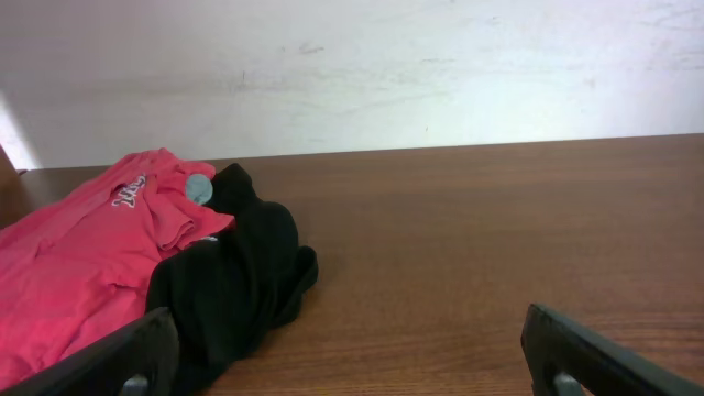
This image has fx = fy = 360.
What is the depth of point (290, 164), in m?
0.59
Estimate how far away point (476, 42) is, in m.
0.54
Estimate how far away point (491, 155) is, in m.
0.58
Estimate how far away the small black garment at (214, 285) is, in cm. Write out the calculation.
True size ≈ 10.4 cm
Endpoints: (171, 257), (279, 327)
Size in pixels = √((279 - 171)² + (327 - 257)²) = 129 px
Depth = focal length × true size / size in pixels = 360 × 10.4 / 129 = 29.0 cm
